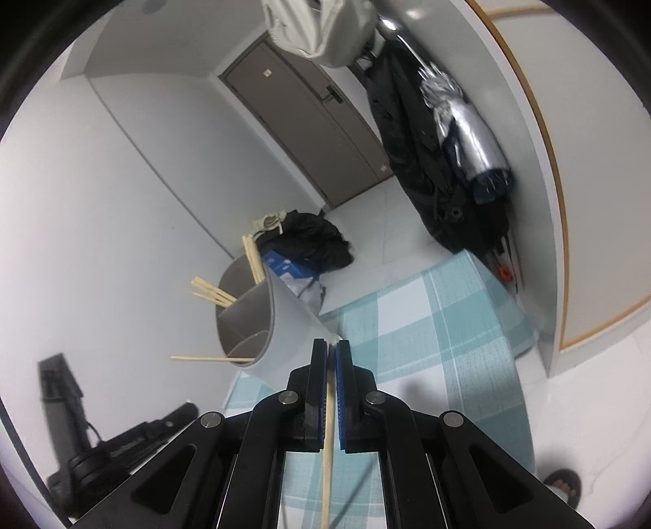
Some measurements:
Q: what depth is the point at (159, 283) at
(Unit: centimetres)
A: 97.2 cm
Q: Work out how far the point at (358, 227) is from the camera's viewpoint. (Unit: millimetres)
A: 1795 mm
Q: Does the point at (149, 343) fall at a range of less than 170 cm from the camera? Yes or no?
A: Yes
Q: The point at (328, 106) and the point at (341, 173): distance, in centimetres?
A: 71.3 cm
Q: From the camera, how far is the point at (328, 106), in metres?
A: 1.902 m
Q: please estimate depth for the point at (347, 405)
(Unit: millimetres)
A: 75 mm
